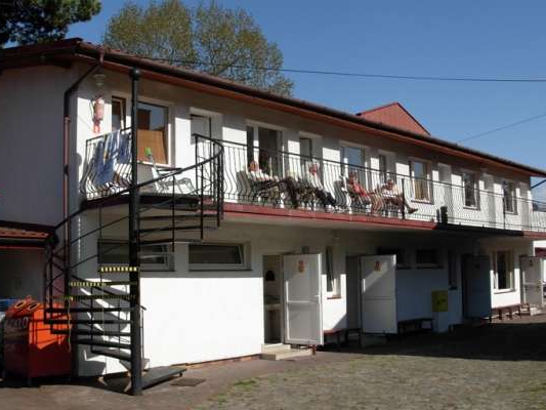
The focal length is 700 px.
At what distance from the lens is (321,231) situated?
16.6 metres

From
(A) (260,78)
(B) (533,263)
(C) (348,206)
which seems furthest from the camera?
(A) (260,78)

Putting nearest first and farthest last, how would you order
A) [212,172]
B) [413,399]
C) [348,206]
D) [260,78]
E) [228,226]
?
[413,399] < [212,172] < [228,226] < [348,206] < [260,78]

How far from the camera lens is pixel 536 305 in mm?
26592

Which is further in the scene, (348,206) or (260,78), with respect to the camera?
(260,78)

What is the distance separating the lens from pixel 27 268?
1232cm

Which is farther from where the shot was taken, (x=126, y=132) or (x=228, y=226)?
(x=228, y=226)

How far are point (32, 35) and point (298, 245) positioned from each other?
32.3 feet

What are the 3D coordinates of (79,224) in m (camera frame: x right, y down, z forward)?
(-3.20, 0.33, 11.58)

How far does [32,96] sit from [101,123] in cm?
170

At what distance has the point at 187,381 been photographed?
11256 mm

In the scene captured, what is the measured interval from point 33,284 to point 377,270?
328 inches

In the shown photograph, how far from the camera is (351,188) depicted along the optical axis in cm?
1647

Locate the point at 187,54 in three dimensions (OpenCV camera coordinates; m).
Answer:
(-4.16, -7.35, 34.20)

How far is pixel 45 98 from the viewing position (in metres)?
12.3

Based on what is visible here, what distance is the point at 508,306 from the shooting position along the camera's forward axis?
81.5ft

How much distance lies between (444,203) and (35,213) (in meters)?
12.9

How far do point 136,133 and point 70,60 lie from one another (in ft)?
7.84

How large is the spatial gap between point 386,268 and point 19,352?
903cm

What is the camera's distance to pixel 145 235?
12.2 metres

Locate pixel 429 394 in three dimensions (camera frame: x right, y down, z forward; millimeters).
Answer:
(2226, 2684, 9885)

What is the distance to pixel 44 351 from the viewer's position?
1071 centimetres

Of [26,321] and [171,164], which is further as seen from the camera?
[171,164]
